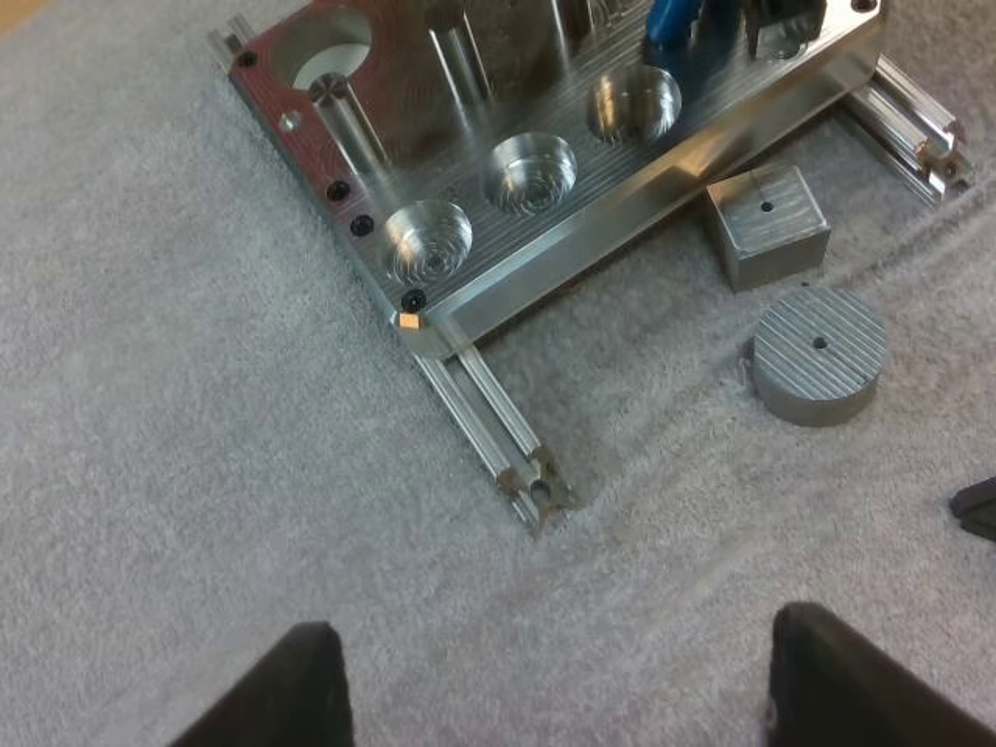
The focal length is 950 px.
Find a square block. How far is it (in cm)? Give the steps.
Pixel: (766, 217)
Edge pixels: (752, 172), (787, 275)
Size in pixels = √((787 - 752)² + (275 - 172)²) = 109 px
Real size ≈ 4.7 cm
Depth = focal length × real size / size in pixels = 950 × 4.7 / 109 = 41.0 cm
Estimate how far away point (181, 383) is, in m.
0.456
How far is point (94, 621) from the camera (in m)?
0.417
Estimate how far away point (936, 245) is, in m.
0.408
